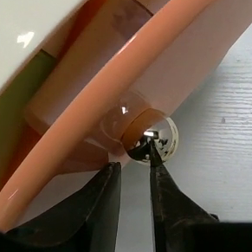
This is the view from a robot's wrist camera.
- Give me the depth of the lavender tube at 128,12.
- Relative to the camera, the lavender tube at 128,12 sits at a depth of 0.138m.
- Give me the depth of point 126,102.
- Relative to the camera, point 126,102 sits at a depth of 0.115m.
- Give me the depth of point 74,174.
- Relative to the camera, point 74,174 sits at a depth of 0.130m.
- Give me the depth of point 10,54.
- Relative to the camera, point 10,54 sits at a depth of 0.117m.
- Give me the depth of point 225,99.
- Relative to the camera, point 225,99 sits at a depth of 0.338m.
- Give me the depth of point 202,11.
- Relative to the camera, point 202,11 sits at a depth of 0.107m.
